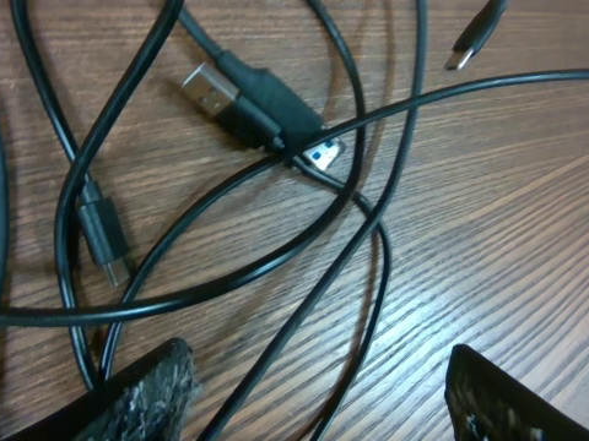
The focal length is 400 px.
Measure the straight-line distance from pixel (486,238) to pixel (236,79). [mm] A straight line from pixel (486,238) to pixel (236,79) would be 145 mm long.
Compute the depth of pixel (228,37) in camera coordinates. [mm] The z-distance from the camera to pixel (228,37) is 128 mm.
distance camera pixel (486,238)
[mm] From the look of it, pixel (486,238) is 195 mm from the camera.
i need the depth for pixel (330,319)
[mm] From where the picture was taken, pixel (330,319) is about 148 mm away.
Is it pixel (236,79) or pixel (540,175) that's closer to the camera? Of pixel (540,175) and pixel (236,79), the one nearer the lens is pixel (236,79).
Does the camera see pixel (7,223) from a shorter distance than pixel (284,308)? Yes.
